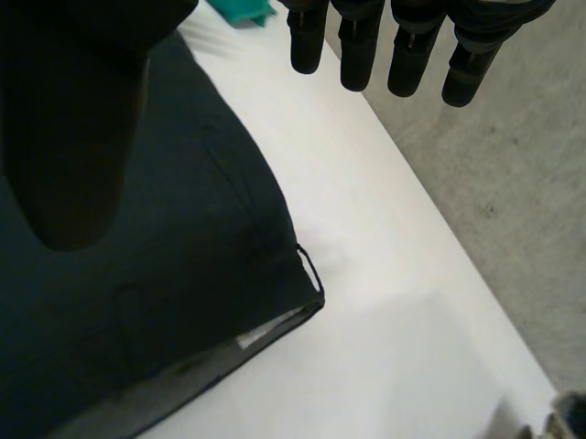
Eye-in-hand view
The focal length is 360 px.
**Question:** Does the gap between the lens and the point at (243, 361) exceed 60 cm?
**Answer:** Nope.

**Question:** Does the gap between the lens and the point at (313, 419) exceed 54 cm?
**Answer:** Nope.

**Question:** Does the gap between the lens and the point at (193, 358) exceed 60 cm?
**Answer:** Nope.

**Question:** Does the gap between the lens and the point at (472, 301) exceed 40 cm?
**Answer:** Yep.

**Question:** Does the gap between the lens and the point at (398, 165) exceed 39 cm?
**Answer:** Yep.

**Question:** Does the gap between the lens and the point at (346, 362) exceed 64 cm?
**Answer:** Nope.

